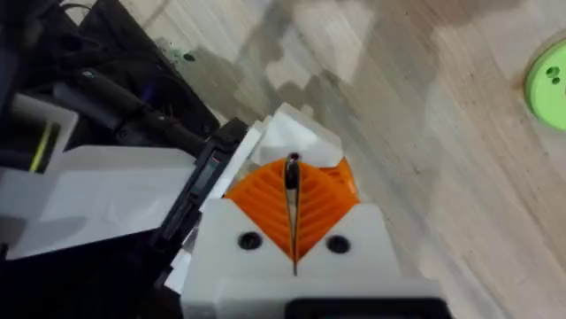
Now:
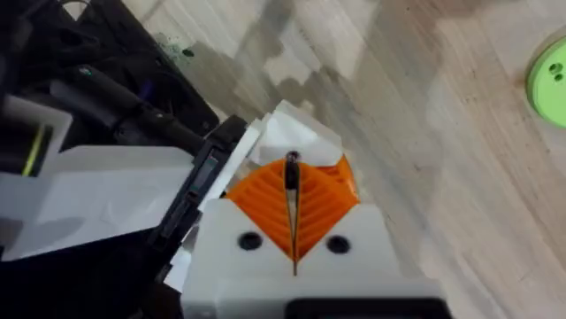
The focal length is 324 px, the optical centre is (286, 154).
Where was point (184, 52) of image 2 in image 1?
[185, 57]
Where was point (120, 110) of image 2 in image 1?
[123, 114]
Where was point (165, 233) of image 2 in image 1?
[166, 235]
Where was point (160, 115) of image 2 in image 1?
[162, 118]
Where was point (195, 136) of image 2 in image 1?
[196, 138]
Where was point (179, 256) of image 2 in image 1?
[179, 258]
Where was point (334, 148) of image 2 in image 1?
[335, 150]
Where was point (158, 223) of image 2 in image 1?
[160, 225]
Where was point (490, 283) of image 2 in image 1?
[490, 286]
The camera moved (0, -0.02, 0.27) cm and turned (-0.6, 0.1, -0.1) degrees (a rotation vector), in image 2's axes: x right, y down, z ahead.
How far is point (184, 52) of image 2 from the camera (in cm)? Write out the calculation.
Same point in image 1: (185, 57)
Lens distortion: small
Without the rotation = (185, 57) rotated by (0.6, -0.1, 0.1) degrees = (184, 53)
Disparity in y = 53 − 52 = 1 px, too small to triangulate
Depth ≈ 38.4 cm
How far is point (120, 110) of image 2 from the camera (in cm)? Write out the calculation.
Same point in image 1: (123, 114)
Lens distortion: small
Without the rotation = (123, 114) rotated by (0.6, -0.1, 0.1) degrees = (122, 110)
Disparity in x = 122 − 120 = 2 px, too small to triangulate
Depth ≈ 21.6 cm
